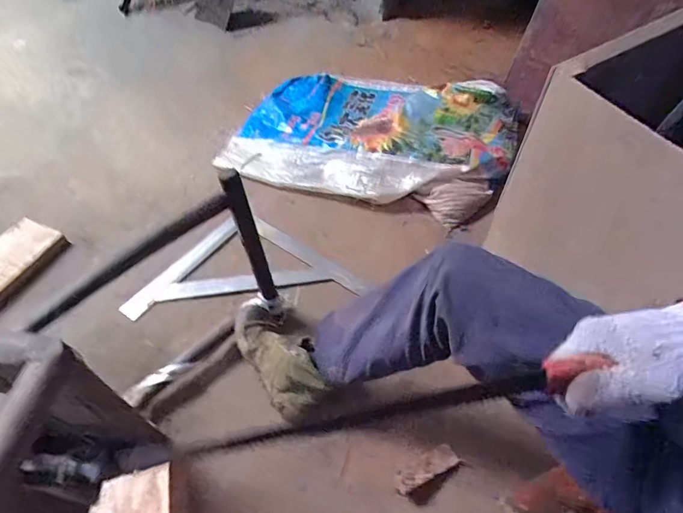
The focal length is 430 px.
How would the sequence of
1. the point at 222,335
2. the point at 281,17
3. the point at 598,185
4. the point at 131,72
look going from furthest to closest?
the point at 281,17
the point at 131,72
the point at 222,335
the point at 598,185

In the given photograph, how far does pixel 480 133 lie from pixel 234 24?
1227 millimetres

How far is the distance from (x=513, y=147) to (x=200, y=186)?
3.094 feet

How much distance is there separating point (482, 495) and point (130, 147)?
1.38 m

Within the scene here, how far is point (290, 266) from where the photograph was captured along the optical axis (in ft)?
3.47

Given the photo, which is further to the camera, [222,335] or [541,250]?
[222,335]

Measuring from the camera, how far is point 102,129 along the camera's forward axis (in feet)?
4.75

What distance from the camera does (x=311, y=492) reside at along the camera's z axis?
2.542 feet

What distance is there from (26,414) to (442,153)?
1.05 m

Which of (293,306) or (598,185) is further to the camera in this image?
(293,306)

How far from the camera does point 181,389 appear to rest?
88.4cm

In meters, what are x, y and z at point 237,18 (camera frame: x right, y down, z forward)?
(-0.439, -1.001, 1.820)

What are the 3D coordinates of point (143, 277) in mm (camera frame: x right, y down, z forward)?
(-465, 49, 1015)

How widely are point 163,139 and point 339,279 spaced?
776 mm

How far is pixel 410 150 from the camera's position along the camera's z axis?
1.19 meters

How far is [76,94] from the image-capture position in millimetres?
1546

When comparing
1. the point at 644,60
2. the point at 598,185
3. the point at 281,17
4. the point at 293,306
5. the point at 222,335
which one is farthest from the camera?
the point at 281,17

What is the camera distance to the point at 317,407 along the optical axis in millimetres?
822

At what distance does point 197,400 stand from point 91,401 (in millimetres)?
248

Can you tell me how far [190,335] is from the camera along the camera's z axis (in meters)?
0.97

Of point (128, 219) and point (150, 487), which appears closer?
point (150, 487)

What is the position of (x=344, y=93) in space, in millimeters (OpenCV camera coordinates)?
(9, -553, 1465)

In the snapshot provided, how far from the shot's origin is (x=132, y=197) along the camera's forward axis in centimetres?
121.9
